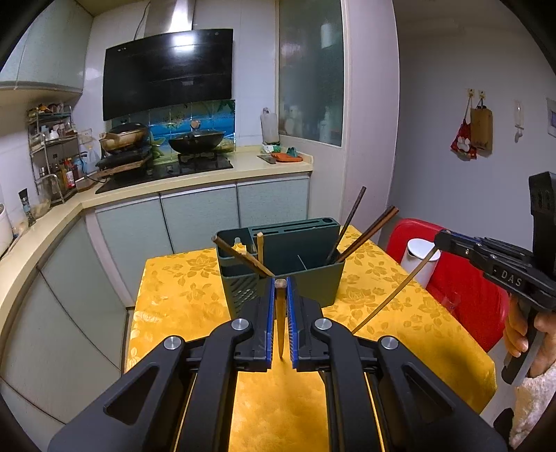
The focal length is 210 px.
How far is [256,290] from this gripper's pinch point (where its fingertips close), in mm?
210

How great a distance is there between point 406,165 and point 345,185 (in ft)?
5.217

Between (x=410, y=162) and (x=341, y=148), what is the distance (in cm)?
157.8

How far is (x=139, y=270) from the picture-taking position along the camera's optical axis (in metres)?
0.978

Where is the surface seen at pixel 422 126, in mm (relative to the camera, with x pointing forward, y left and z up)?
(1578, -1436, 1032)

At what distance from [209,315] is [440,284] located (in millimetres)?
910

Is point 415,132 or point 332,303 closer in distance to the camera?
point 332,303

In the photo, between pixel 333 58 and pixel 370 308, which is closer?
pixel 370 308

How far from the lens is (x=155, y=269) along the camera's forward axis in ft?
1.631

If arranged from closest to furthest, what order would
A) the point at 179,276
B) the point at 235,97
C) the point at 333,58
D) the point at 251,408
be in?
1. the point at 251,408
2. the point at 179,276
3. the point at 333,58
4. the point at 235,97

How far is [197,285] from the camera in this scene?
46.1cm

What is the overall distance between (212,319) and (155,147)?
1.304m

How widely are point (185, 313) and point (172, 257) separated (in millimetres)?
217

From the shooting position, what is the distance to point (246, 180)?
98.7cm

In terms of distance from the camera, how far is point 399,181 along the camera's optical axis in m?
2.064

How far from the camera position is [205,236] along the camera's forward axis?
3.416 ft

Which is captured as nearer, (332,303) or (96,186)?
(332,303)

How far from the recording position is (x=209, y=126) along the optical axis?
4.199 ft

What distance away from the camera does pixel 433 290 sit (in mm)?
732

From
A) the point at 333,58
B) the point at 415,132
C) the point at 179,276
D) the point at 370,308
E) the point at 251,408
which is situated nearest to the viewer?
the point at 251,408

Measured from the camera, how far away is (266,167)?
100.6 centimetres

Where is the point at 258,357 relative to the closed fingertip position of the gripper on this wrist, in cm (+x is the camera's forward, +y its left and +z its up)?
(-7.0, 0.6, -0.6)

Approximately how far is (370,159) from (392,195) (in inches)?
64.37

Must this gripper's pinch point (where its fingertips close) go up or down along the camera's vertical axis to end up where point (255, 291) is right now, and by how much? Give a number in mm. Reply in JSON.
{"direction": "down", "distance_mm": 61}

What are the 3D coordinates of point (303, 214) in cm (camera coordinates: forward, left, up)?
(119.9, -14.9, 9.3)

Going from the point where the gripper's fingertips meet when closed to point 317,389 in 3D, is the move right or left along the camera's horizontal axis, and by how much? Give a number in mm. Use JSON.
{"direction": "right", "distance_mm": 61}

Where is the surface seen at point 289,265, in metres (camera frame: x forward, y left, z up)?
(0.381, -0.022, -0.062)
